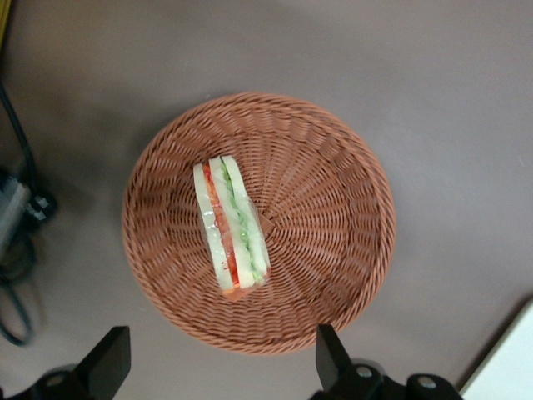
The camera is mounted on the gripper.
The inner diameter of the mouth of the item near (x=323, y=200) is 0.271 meters.
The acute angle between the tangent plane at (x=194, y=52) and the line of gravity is 90°.
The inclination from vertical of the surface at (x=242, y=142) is 83°.
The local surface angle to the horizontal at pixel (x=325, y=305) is 59°.
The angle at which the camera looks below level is 78°.
